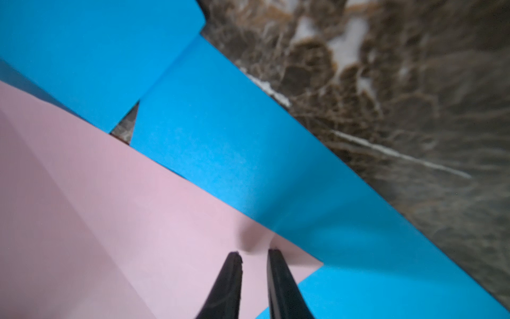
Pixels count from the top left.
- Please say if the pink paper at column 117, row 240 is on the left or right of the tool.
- left
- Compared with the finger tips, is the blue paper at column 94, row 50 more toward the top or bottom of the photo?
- top
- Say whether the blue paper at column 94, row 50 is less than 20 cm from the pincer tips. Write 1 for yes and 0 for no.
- 1
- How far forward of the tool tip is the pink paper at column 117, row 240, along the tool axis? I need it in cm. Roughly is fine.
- 2 cm
